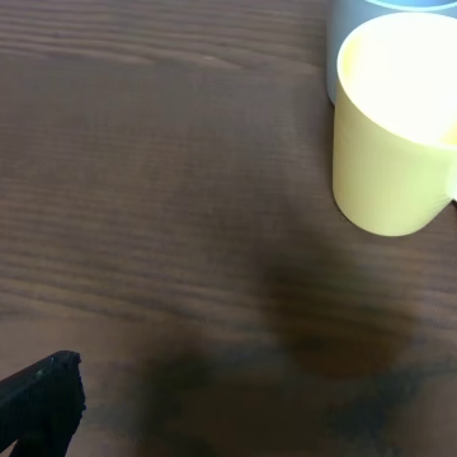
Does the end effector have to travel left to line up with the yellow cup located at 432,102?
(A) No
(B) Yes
(A)
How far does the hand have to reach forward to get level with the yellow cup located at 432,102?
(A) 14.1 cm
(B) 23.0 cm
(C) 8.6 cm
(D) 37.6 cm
(A)
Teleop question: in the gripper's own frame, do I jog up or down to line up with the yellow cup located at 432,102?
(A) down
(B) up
(B)
